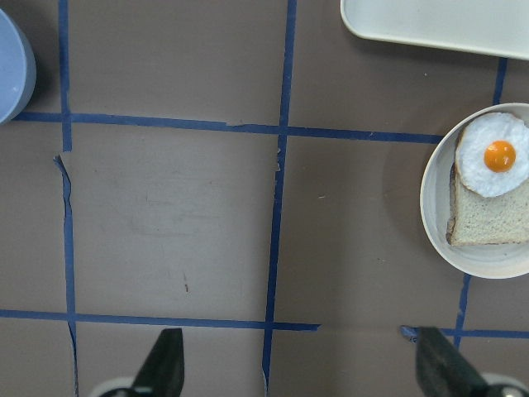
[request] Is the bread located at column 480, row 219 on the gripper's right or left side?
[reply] right
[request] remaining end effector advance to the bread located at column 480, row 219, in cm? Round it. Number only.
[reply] 28
